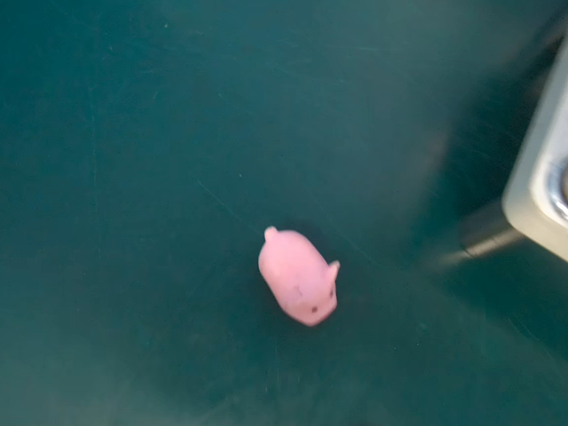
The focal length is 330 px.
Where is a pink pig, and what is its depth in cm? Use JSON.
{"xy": [299, 275], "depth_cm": 15.7}
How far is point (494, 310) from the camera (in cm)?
19.3
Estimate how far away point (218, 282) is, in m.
0.176
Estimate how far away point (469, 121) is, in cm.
21.4
